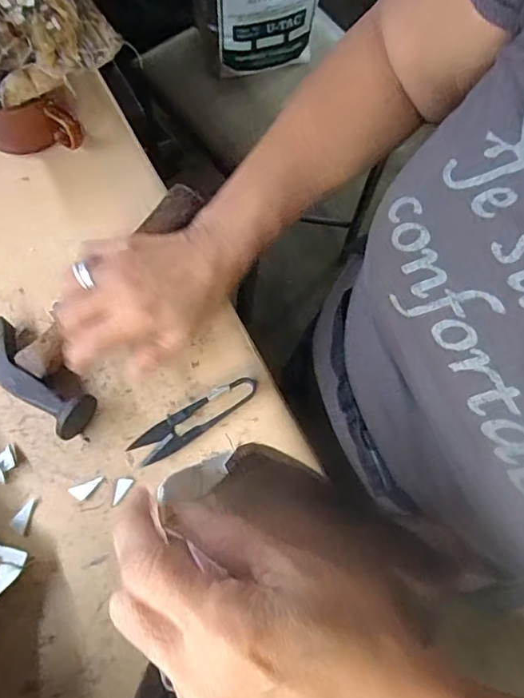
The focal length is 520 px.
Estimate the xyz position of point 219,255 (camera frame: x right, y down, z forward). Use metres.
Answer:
(-0.027, -0.060, 0.335)

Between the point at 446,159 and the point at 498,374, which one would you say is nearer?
the point at 498,374

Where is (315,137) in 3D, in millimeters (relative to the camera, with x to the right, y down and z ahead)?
(35, -135, 335)

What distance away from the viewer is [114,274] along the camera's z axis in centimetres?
33.3

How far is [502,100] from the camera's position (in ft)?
0.726

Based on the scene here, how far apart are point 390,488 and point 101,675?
212 millimetres

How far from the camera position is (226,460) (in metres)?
0.221

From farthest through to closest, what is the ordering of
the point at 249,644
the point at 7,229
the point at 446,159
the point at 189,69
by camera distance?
the point at 189,69, the point at 7,229, the point at 446,159, the point at 249,644

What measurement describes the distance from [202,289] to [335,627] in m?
0.216

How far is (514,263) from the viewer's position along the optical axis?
0.216 meters

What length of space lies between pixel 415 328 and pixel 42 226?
312 millimetres

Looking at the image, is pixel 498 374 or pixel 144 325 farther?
pixel 144 325

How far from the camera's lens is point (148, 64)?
0.744 meters

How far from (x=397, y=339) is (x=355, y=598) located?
5.30 inches

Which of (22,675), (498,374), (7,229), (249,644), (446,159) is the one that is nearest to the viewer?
(249,644)

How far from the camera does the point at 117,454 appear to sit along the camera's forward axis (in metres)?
0.367

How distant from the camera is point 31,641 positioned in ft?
1.069

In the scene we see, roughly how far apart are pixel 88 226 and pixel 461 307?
0.309 m

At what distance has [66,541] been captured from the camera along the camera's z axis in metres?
0.345

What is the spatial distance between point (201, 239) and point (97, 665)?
27.6cm

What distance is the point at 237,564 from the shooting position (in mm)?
189

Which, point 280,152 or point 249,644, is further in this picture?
point 280,152

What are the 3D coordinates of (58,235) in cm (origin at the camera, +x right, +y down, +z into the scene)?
(-16.2, -9.1, 41.9)
